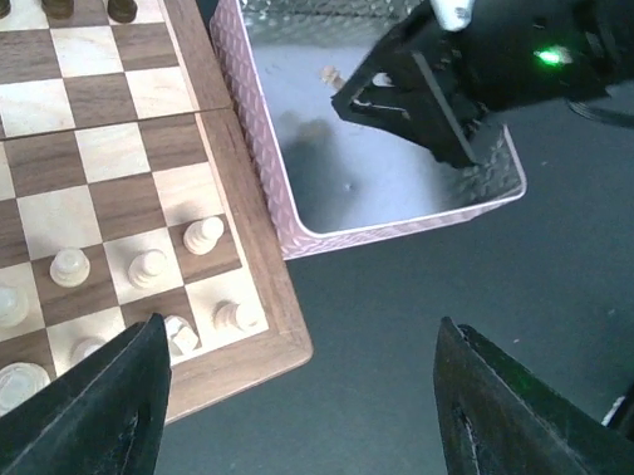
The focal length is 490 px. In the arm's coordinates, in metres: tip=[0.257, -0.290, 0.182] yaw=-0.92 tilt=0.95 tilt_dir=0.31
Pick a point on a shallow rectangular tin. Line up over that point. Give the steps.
Shallow rectangular tin: pixel (344, 185)
Spot straight below the gripper: (162, 377)
Gap right in the image ≈ 0.104 m
Gap up in the image ≈ 0.120 m
Image right, in the arm's axes = (cos(yaw), sin(yaw)) = (cos(-0.92), sin(-0.92)) = (0.606, -0.796)
Image up, in the arm's axes = (-sin(yaw), cos(yaw)) = (0.796, 0.606)
Move = gap right · image right + gap up · image up = 0.104 · (0.606, -0.796) + 0.120 · (0.796, 0.606) = (0.159, -0.010) m
Goal = tip + move = (0.257, -0.290) + (0.159, -0.010) = (0.416, -0.300) m
Length of the move = √(0.159² + (-0.010)²) = 0.159 m
Lined up to begin with (within 0.02 m)? 0.159 ≥ 0.02, so no
